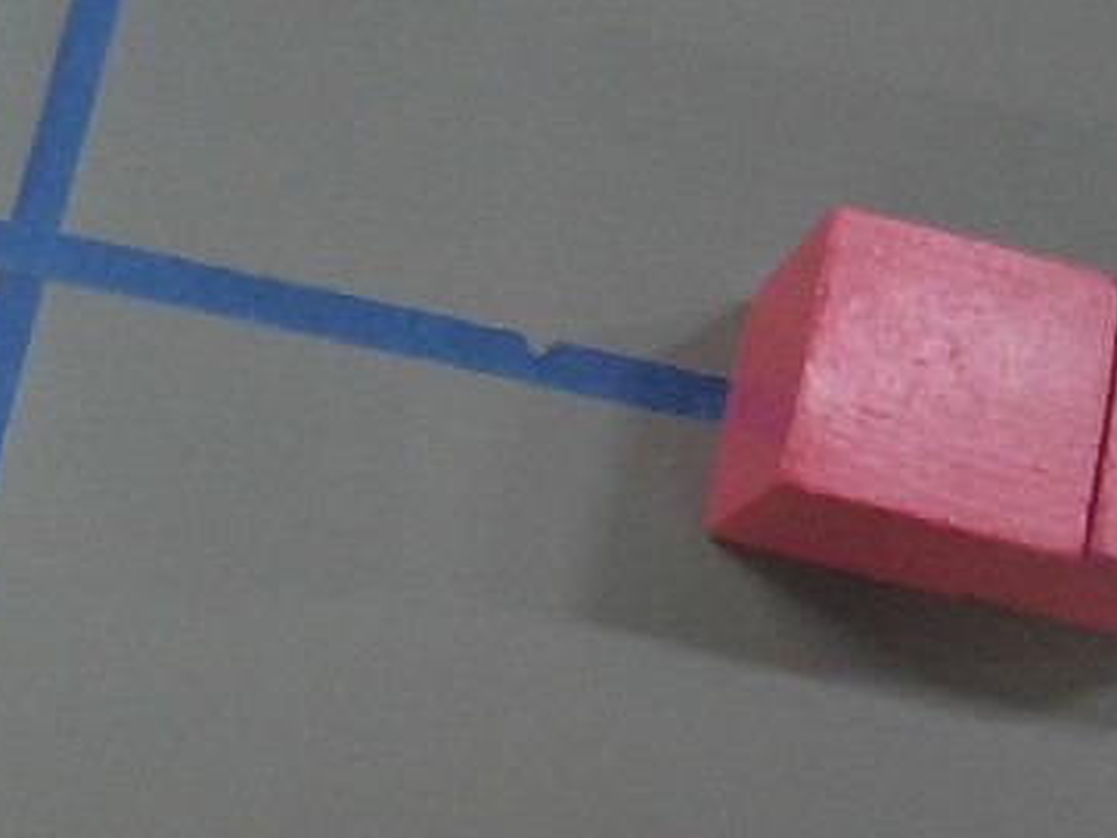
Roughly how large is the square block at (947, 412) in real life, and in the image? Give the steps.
True span ~ 6.2 cm
Endpoints: (740, 365), (1100, 447)
Span in pixels = sqrt((1100 - 740)**2 + (447 - 365)**2) = 369 px
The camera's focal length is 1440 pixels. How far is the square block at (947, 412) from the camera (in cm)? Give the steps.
Depth = focal length * true span / span in pixels = 1440 * 6.2 / 369 = 24.2 cm
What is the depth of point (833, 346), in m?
0.235
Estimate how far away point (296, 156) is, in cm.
29.1
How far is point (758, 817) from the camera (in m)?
0.270
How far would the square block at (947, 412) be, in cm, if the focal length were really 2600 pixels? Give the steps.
Depth = focal length * true span / span in pixels = 2600 * 6.2 / 369 = 43.7 cm
